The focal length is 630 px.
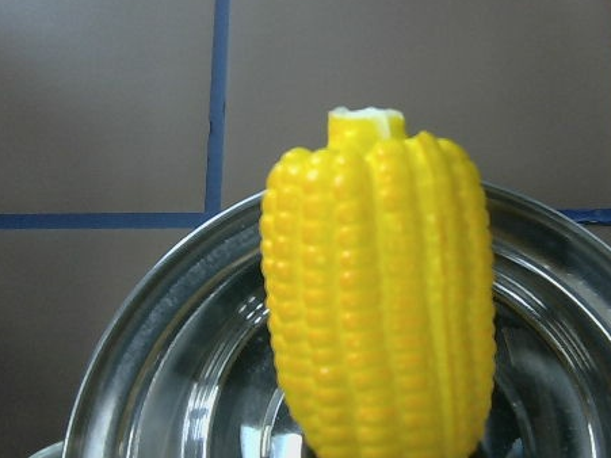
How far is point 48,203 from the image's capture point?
40.7cm

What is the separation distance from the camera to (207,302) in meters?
0.26

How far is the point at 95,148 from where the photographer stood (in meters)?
0.41

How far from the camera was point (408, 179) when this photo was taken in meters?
0.14

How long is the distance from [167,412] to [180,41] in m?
0.24

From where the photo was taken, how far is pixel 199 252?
0.809 ft

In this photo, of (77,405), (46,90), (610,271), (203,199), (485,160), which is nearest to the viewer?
(610,271)

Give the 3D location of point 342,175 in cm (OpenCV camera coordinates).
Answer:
(0.8, -1.2, 14.1)

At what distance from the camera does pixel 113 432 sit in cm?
24.3

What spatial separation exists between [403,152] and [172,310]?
0.457ft

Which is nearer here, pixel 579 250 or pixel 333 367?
pixel 333 367

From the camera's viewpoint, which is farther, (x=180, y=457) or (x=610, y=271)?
(x=180, y=457)

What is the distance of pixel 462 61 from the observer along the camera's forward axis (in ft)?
1.22

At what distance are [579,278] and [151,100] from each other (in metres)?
0.29

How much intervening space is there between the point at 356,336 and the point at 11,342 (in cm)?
32.2

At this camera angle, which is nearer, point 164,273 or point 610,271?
point 610,271

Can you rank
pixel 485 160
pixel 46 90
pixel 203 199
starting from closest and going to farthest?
pixel 485 160 < pixel 203 199 < pixel 46 90

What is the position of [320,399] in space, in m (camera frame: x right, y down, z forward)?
(0.003, 0.040, 0.145)

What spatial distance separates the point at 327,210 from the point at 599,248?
124 millimetres

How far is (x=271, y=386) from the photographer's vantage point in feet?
1.02

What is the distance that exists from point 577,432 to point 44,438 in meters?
0.30

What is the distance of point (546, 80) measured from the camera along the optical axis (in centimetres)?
36.1

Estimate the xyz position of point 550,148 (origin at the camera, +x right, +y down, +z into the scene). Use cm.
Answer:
(14.0, -4.6, 35.4)
